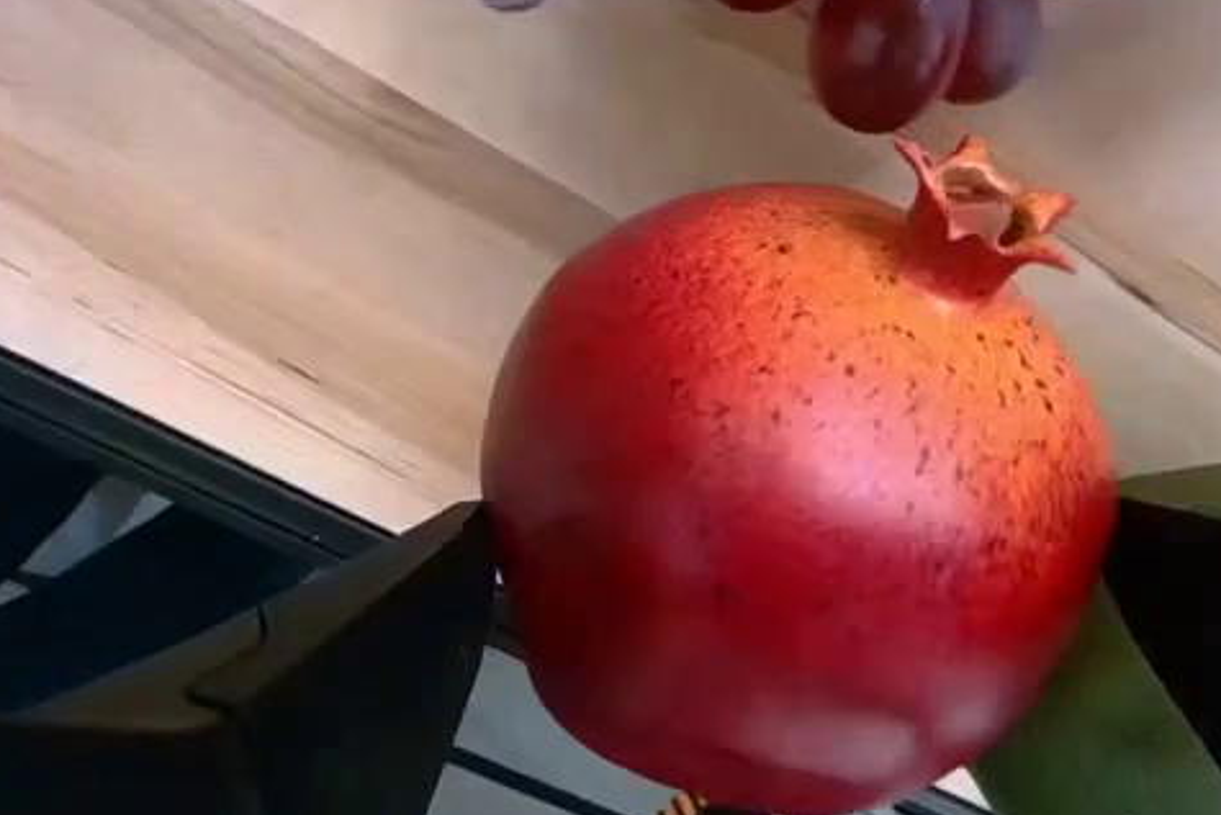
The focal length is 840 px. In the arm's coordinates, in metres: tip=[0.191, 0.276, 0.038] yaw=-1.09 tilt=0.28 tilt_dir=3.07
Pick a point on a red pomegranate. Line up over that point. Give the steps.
Red pomegranate: pixel (803, 492)
Spot straight below the gripper: (803, 532)
Error right in the picture ≈ 0.000 m
Error up in the picture ≈ 0.025 m
Picture right, in the arm's axes = (cos(yaw), sin(yaw)) = (cos(-1.09), sin(-1.09)) = (0.462, -0.887)
Picture up, in the arm's axes = (-sin(yaw), cos(yaw)) = (0.887, 0.462)
Move = error right × picture right + error up × picture up = 0.000 × (0.462, -0.887) + 0.025 × (0.887, 0.462) = (0.022, 0.012) m
New position = tip + move = (0.191, 0.276) + (0.022, 0.012) = (0.213, 0.288) m
Length of the move = √(0.022² + 0.012²) = 0.025 m
Lined up before moving (within 0.02 m)? 0.025 ≥ 0.02, so no
